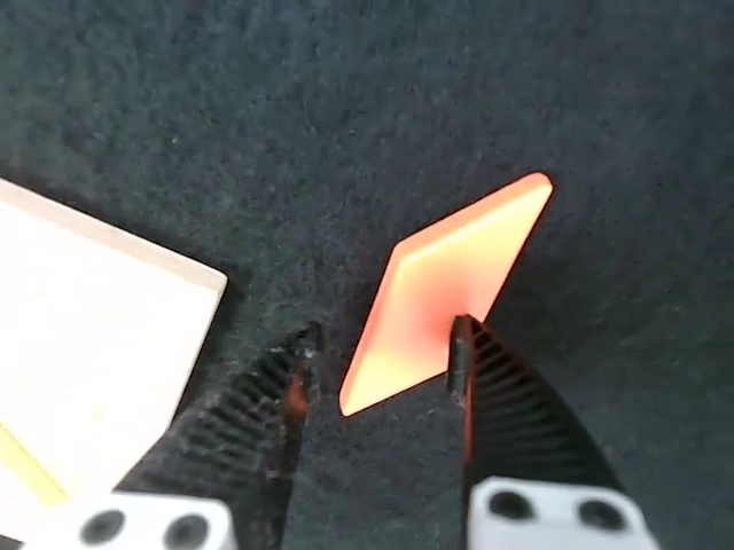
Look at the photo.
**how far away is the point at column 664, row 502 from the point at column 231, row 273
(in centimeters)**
14.5

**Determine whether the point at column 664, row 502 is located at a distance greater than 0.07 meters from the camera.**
yes

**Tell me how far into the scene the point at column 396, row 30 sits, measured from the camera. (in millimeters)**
99

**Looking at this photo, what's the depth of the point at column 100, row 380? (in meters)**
0.137

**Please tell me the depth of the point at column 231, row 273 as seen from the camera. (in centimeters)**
12.5

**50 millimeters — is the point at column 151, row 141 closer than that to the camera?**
no

